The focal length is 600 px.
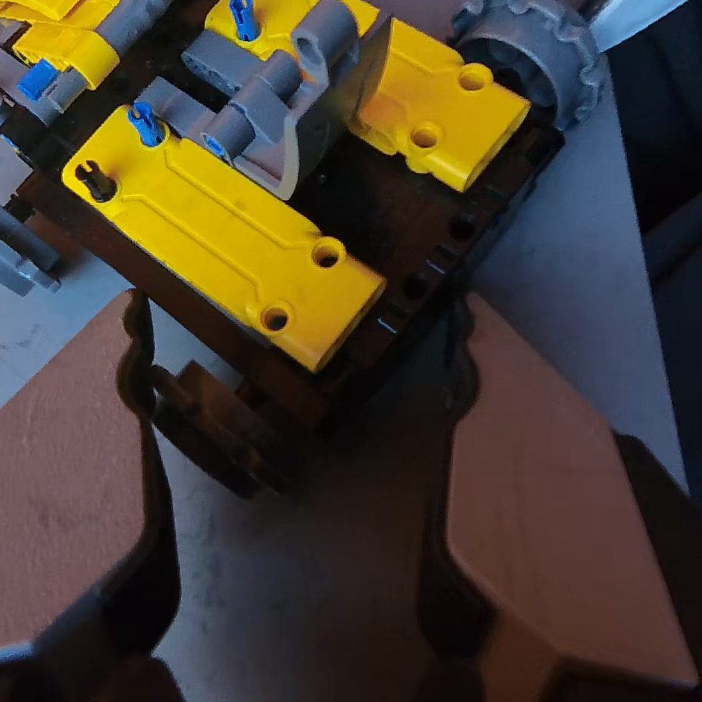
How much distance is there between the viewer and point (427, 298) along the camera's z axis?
0.125 metres

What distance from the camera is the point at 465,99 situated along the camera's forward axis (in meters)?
0.126

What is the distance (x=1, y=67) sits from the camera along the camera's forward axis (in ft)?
0.429

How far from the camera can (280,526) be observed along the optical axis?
14.4cm

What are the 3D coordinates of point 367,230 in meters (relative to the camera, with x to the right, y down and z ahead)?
(0.003, -0.026, 0.127)

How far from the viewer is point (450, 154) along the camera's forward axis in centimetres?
12.3

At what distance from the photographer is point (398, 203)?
128 mm

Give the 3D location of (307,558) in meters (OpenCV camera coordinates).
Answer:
(-0.011, 0.049, 0.142)

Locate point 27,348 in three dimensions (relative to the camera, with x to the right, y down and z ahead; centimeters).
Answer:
(-9.1, -0.1, 16.0)

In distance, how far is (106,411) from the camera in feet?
0.297

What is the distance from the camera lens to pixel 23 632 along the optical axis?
61 millimetres

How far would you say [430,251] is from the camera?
0.126 m
